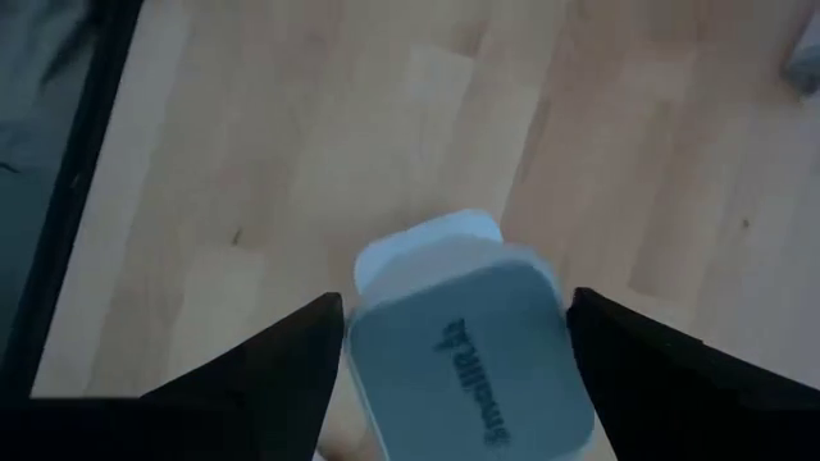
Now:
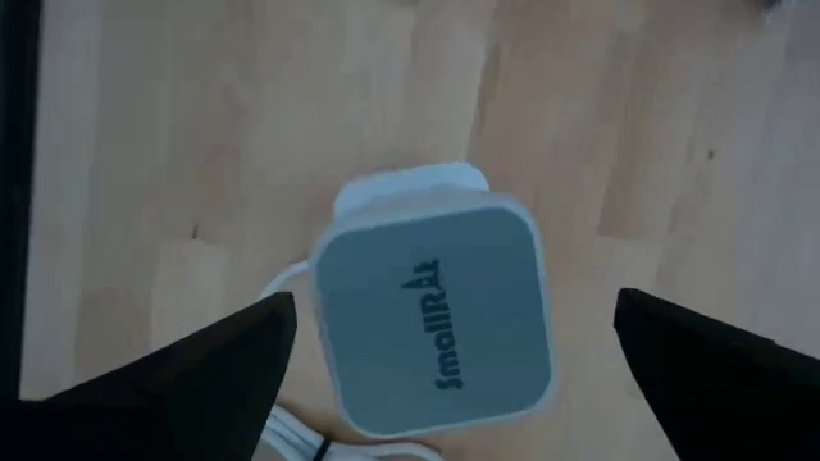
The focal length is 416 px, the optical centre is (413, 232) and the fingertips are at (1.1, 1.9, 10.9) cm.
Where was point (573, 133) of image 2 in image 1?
[610, 191]
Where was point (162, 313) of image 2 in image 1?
[189, 319]
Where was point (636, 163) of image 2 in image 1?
[670, 225]
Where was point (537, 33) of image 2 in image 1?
[586, 94]
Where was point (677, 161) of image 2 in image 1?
[711, 228]
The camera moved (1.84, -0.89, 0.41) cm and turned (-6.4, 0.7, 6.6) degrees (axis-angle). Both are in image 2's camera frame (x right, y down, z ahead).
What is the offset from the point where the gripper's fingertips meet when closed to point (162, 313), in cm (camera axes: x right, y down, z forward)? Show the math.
Match in image 1: (189, 319)
Lens distortion: small
With the camera's turn undone = (189, 319) rotated by (6.4, -0.7, -6.6) degrees = (196, 297)
Shift in x = 196 - 162 = 34 px
Pixels from centre = 196 - 413 = -217 px
Depth = (focal length · move right - pixels from centre · move ahead) / shift = (416 · 1.84 - (-217) · 0.41) / 34 = (765.44 - (-88.97)) / 34 = 854.41 / 34 = 25.1 cm
Right of the camera ≈ -15.4 cm
Down from the camera ≈ 4.9 cm
From the fingertips = (right, down, depth) - fingertips = (-15.4, 4.9, 25.1) - (1.1, 1.9, 10.9) = (-16.5, 3.0, 14.2) cm
Between the fingers? no
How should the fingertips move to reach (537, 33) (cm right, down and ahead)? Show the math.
Match in image 1: (586, 94)
Lens distortion: small
With the camera's turn undone = (586, 94) rotated by (6.4, -0.7, -6.6) degrees = (568, 21)
Shift in x = 568 - 537 = 31 px
Pixels from centre = 568 - 413 = 155 px
Depth = (focal length · move right - pixels from centre · move ahead) / shift = (416 · 1.84 - 155 · 0.41) / 31 = (765.44 - 63.55) / 31 = 701.89 / 31 = 22.6 cm
Right of the camera = (x - centre x) · depth / focal length = (537 - 413) · 22.6 / 416 = 6.7 cm
Down from the camera = (y - centre y) · depth / focal length = (33 - 232) · 22.6 / 416 = -10.8 cm
From the fingertips = (right, down, depth) - fingertips = (6.7, -10.8, 22.6) - (1.1, 1.9, 10.9) = (5.6, -12.7, 11.7) cm
Between the fingers? no
